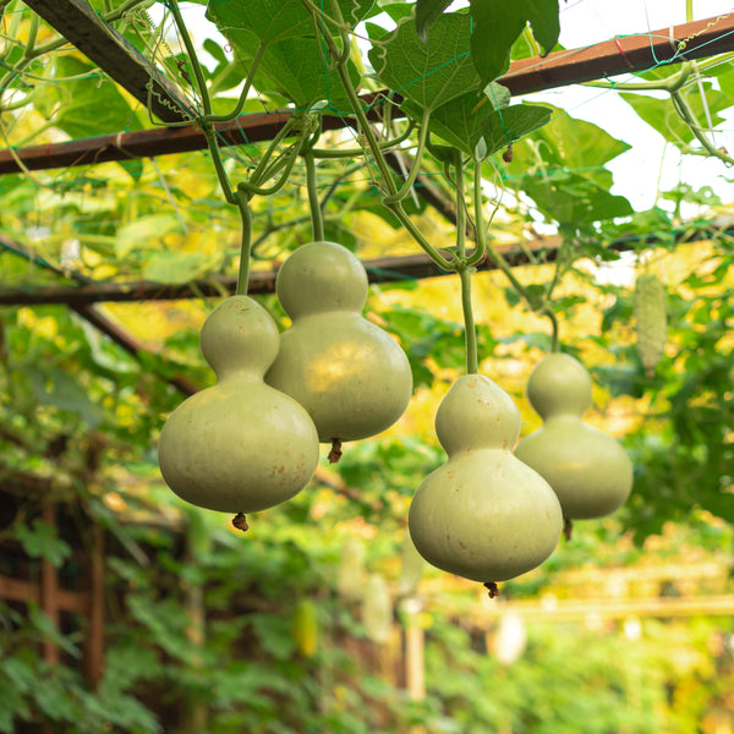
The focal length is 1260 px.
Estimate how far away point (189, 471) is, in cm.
103.8
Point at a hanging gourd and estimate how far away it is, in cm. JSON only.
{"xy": [239, 422], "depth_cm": 103.9}
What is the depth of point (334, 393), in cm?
110.1
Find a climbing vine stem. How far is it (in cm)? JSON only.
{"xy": [469, 319], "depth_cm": 112.5}
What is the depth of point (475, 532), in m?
1.060
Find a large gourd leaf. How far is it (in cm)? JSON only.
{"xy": [294, 70], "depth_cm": 115.2}
